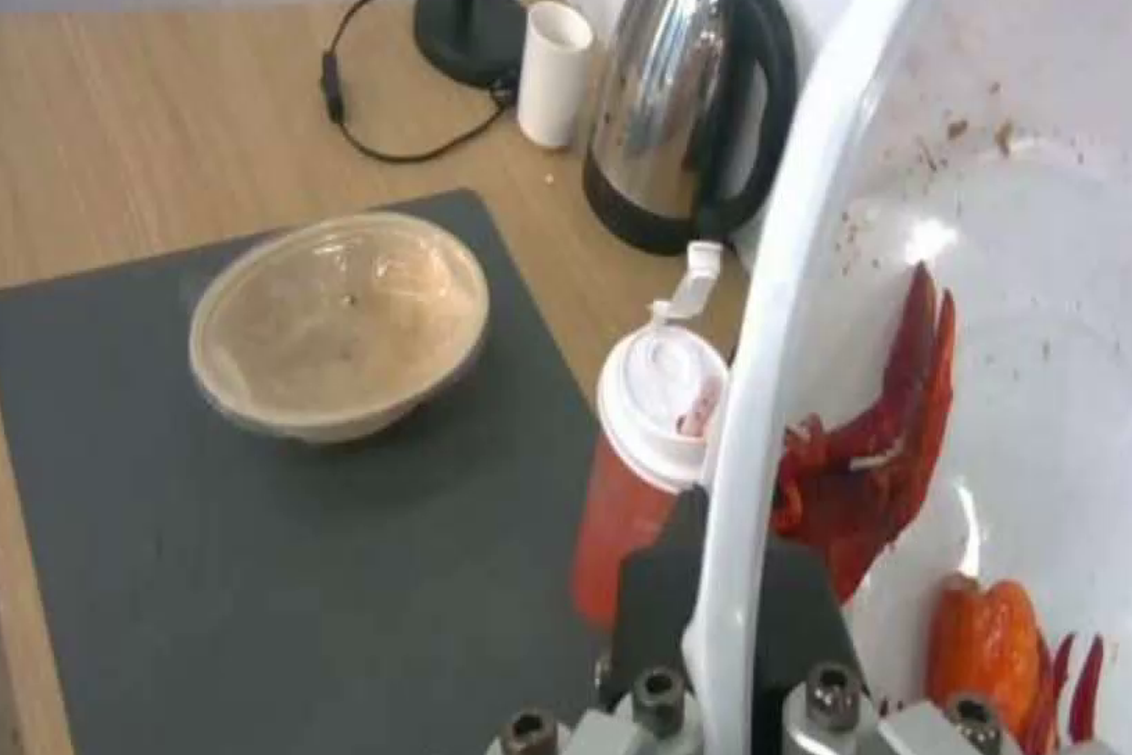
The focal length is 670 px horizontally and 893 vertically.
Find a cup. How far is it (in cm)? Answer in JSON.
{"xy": [558, 39], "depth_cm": 73.7}
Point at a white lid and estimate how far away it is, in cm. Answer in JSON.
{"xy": [661, 368], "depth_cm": 40.9}
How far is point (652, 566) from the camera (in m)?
0.121
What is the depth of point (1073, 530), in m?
0.190
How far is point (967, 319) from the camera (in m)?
0.174
